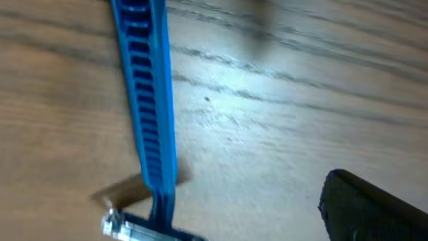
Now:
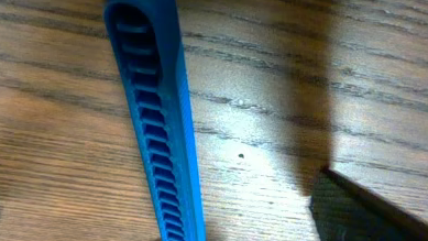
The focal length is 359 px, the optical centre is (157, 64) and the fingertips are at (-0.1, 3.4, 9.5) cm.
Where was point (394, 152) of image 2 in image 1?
[323, 95]
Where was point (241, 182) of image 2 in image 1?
[206, 121]
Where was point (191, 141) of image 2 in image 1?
[170, 86]
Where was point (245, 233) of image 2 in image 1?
[208, 167]
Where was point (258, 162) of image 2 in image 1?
[219, 104]
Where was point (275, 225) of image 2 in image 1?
[232, 158]
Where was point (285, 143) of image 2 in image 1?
[241, 88]
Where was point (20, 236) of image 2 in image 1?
[15, 177]
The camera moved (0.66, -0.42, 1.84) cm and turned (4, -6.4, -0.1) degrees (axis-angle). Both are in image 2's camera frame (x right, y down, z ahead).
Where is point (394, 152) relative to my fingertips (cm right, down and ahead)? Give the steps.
Match in image 1: (323, 95)
Lens distortion: small
Corrected for the turn = (323, 95) rotated by (-4, 6.4, 0.1) degrees = (376, 124)
Shift in y = 124 − 152 = -28 px
Pixels from centre = 124 − 64 = 60 px
Depth = (focal length × move down − pixels from centre × move ahead) / shift = (359 × (-0.42) − 60 × 1.84) / (-28) = (-150.78 − 110.4) / (-28) = -261.18 / (-28) = 9.3 cm
Right of the camera = (x − centre x) × depth / focal length = (394 − 157) × 9.3 / 359 = 6.1 cm
Down from the camera = (y − centre y) × depth / focal length = (152 − 64) × 9.3 / 359 = 2.3 cm
From the fingertips = (right, down, depth) − fingertips = (6.1, 2.3, 9.3) − (-0.1, 3.4, 9.5) = (6.2, -1.1, -0.2) cm
If I closed now, would that point be between the fingertips? no
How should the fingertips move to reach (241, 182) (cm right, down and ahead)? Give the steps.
Match in image 1: (206, 121)
Lens distortion: small
Corrected for the turn = (206, 121) rotated by (-4, 6.4, 0.1) degrees = (249, 149)
Shift in y = 149 − 182 = -33 px
Pixels from centre = 149 − 64 = 85 px
Depth = (focal length × move down − pixels from centre × move ahead) / shift = (359 × (-0.42) − 85 × 1.84) / (-33) = (-150.78 − 156.4) / (-33) = -307.18 / (-33) = 9.3 cm
Right of the camera = (x − centre x) × depth / focal length = (241 − 157) × 9.3 / 359 = 2.2 cm
Down from the camera = (y − centre y) × depth / focal length = (182 − 64) × 9.3 / 359 = 3.1 cm
From the fingertips = (right, down, depth) − fingertips = (2.2, 3.1, 9.3) − (-0.1, 3.4, 9.5) = (2.3, -0.3, -0.2) cm
If I closed now, would that point be between the fingertips? maybe
